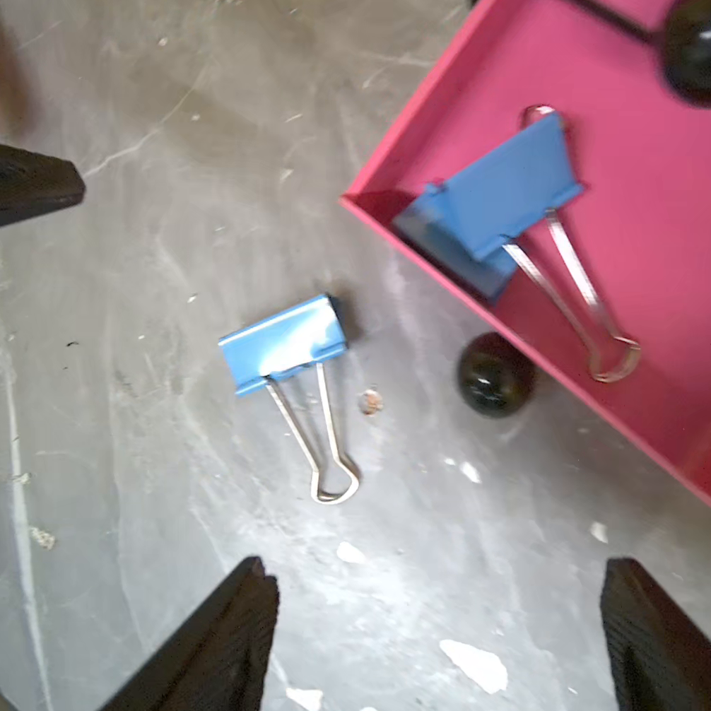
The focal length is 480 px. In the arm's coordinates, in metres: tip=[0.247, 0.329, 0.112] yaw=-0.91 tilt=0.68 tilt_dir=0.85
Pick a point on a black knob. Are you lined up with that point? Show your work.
Black knob: at (493, 366)
Spot straight below the gripper: (469, 498)
Gap right in the picture ~ 0.012 m
Gap up in the picture ~ 0.046 m
Picture right, in the arm's axes = (cos(yaw), sin(yaw)) = (cos(-0.91), sin(-0.91)) = (0.614, -0.790)
Picture up, in the arm's axes = (-sin(yaw), cos(yaw)) = (0.790, 0.614)
Move = gap right * picture right + gap up * picture up = 0.012 * (0.614, -0.790) + 0.046 * (0.790, 0.614) = (0.044, 0.019) m
Target = tip + move = (0.247, 0.329) + (0.044, 0.019) = (0.291, 0.348) m
Distance to move = sqrt(0.044**2 + 0.019**2) = 0.048 m
Lined up (within 0.02 m)? 0.048 >= 0.02, so no
